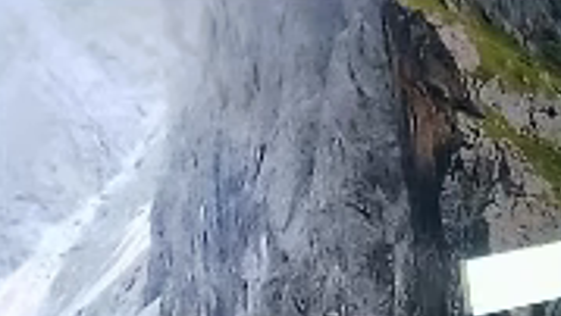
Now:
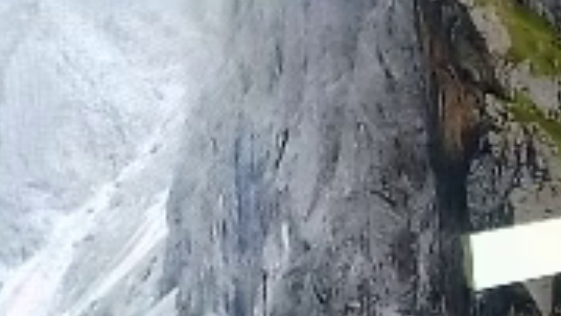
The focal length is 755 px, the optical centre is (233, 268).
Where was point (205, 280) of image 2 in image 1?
[187, 289]
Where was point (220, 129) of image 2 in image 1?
[201, 144]
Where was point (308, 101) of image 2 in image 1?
[284, 117]
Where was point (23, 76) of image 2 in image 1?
[12, 94]
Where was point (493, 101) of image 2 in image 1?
[464, 118]
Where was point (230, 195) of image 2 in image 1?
[210, 207]
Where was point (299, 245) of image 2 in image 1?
[277, 256]
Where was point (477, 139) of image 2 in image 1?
[449, 154]
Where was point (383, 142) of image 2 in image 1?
[357, 156]
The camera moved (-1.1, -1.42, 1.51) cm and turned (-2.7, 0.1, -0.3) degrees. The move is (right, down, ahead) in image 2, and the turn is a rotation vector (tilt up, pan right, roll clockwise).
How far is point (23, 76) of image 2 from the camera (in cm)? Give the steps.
Same point in image 1: (12, 94)
Lens distortion: small
Corrected for the turn = (12, 94) rotated by (2.7, -0.1, 0.3) degrees = (9, 55)
Disparity in y = 55 - 76 = -21 px
Pixels from centre = 55 - 268 = -213 px
Depth = (focal length * move down - pixels from centre * move ahead) / disparity = (755 * (-1.42) - (-213) * 1.51) / (-21) = (-1072.1 - (-321.63)) / (-21) = -750.47 / (-21) = 35.7 cm
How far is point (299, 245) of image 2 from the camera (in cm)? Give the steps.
Same point in image 1: (277, 256)
Lens distortion: small
Corrected for the turn = (277, 256) rotated by (2.7, -0.1, 0.3) degrees = (276, 221)
Disparity in y = 221 - 245 = -24 px
Pixels from centre = 221 - 268 = -47 px
Depth = (focal length * move down - pixels from centre * move ahead) / disparity = (755 * (-1.42) - (-47) * 1.51) / (-24) = (-1072.1 - (-70.97)) / (-24) = -1001.13 / (-24) = 41.7 cm
